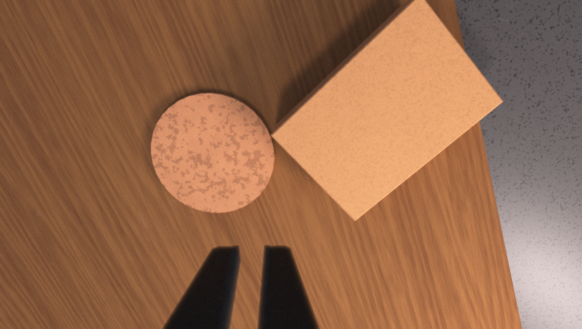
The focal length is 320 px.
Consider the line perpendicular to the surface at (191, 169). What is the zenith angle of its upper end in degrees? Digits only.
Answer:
0
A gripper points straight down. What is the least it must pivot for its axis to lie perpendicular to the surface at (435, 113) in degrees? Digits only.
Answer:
0
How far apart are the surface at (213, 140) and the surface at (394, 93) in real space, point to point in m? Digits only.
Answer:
0.129
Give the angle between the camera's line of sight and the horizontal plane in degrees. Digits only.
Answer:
74
